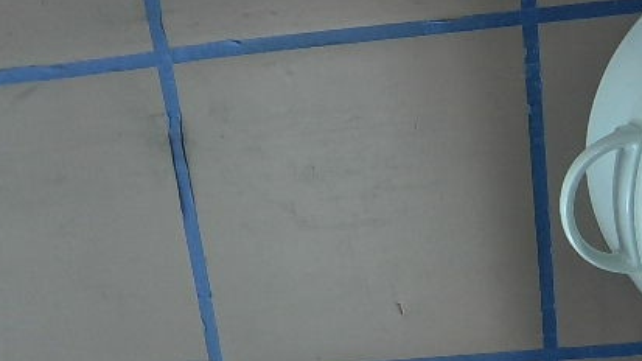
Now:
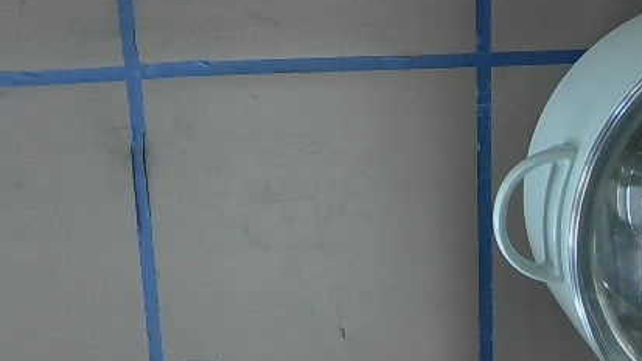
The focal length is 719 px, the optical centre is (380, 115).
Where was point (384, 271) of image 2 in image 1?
[438, 244]
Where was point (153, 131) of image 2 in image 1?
[189, 116]
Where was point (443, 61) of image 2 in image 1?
[487, 22]
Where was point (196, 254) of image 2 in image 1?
[244, 238]
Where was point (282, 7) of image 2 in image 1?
out of view
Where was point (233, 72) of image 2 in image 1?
[266, 49]
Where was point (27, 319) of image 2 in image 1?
[81, 312]
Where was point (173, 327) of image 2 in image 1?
[227, 312]
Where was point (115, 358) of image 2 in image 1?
[172, 345]
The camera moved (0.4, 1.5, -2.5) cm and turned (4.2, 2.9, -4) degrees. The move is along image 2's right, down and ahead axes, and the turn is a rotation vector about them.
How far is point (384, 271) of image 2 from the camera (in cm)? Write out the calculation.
In image 1: (438, 244)
Lens distortion: small
Corrected for the turn = (438, 244) rotated by (-4.2, -2.9, 4) degrees = (391, 301)
Parallax in y = 301 - 271 = 30 px
Pixels from centre = 301 - 115 = 186 px
Depth = (focal length * move down - pixels from centre * move ahead) / parallax = (719 * 1.5 - 186 * (-2.5)) / 30 = (1078.5 - (-465)) / 30 = 1543.5 / 30 = 51.5 cm
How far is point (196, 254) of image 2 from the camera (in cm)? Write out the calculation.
In image 1: (244, 238)
Lens distortion: small
Corrected for the turn = (244, 238) rotated by (-4.2, -2.9, 4) degrees = (193, 283)
Parallax in y = 283 - 254 = 29 px
Pixels from centre = 283 - 115 = 168 px
Depth = (focal length * move down - pixels from centre * move ahead) / parallax = (719 * 1.5 - 168 * (-2.5)) / 29 = (1078.5 - (-420)) / 29 = 1498.5 / 29 = 51.7 cm
